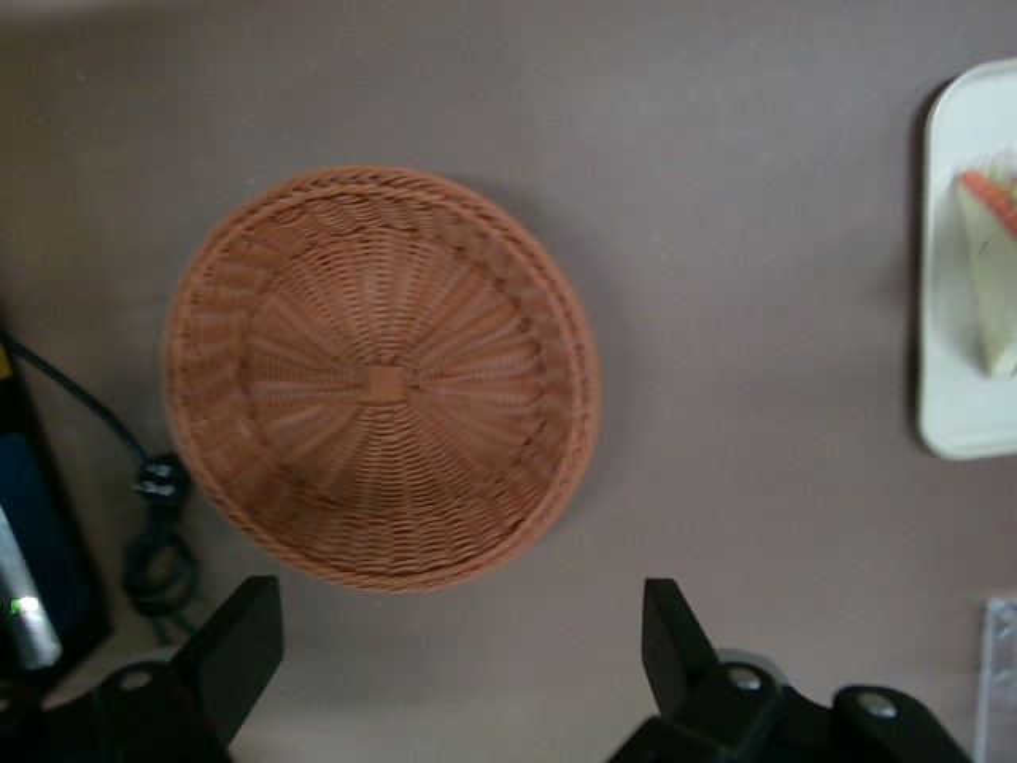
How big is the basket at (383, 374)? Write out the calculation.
Actual span ~ 29.0 cm
Edge pixels: (166, 379), (598, 379)
Span in pixels = 598 - 166 = 432 px
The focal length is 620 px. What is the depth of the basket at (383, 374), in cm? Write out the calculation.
Distance from the camera = focal length * actual span / span in pixels = 620 * 29.0 / 432 = 41.6 cm
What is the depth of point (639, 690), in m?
0.529
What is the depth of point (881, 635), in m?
0.507
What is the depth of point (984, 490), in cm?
47.2
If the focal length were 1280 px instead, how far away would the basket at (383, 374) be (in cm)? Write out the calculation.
Distance from the camera = focal length * actual span / span in pixels = 1280 * 29.0 / 432 = 85.9 cm
